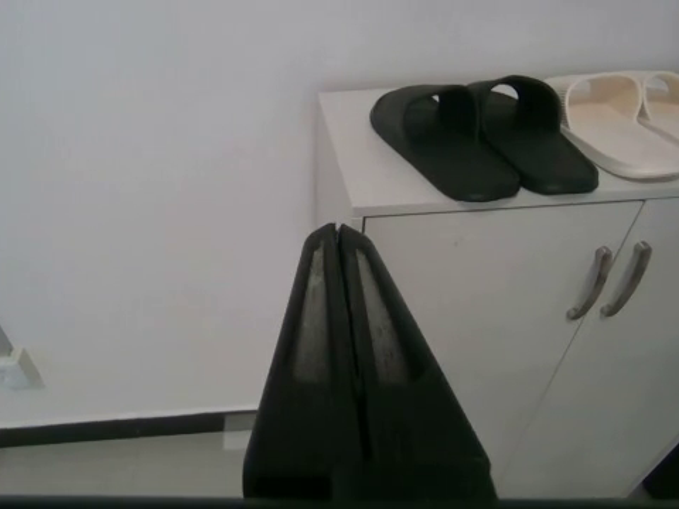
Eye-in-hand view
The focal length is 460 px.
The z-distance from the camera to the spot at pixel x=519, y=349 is 42 centimeters.
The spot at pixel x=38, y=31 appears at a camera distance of 40 centimeters.
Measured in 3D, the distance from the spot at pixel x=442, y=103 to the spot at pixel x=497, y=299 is 16 centimeters.
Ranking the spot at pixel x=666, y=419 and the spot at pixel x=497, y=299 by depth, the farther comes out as the spot at pixel x=666, y=419.
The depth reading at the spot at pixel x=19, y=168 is 47 centimeters.
